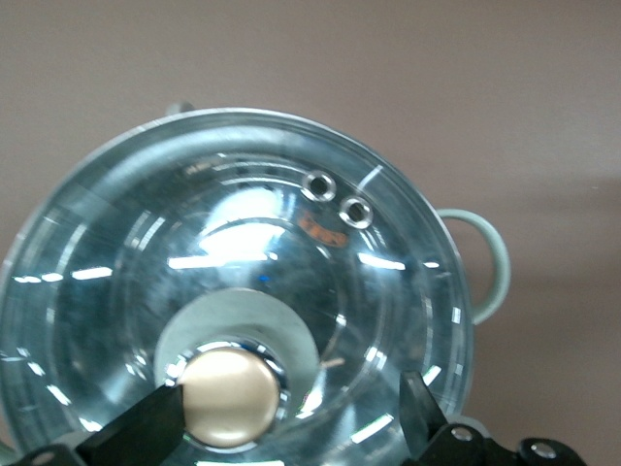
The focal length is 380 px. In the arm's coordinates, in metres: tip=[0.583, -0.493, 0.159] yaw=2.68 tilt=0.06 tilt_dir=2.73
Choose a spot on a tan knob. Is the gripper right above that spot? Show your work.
Tan knob: at (230, 396)
Going straight down, the gripper lands at: (289, 379)
Gap right in the image ≈ -0.023 m
Gap up in the image ≈ 0.005 m (measured parallel to the ground, though from here the point appears below the landing spot)
Image right, in the arm's axes = (cos(yaw), sin(yaw)) = (cos(2.68), sin(2.68)) = (-0.895, 0.445)
Image up, in the arm's axes = (-sin(yaw), cos(yaw)) = (-0.445, -0.895)
Move = gap right × image right + gap up × image up = -0.023 × (-0.895, 0.445) + 0.005 × (-0.445, -0.895) = (0.018, -0.015) m
Target = tip + move = (0.583, -0.493) + (0.018, -0.015) = (0.601, -0.508) m
Distance to move = √(0.018² + (-0.015)²) = 0.023 m
Lined up (within 0.02 m)? 0.023 ≥ 0.02, so no
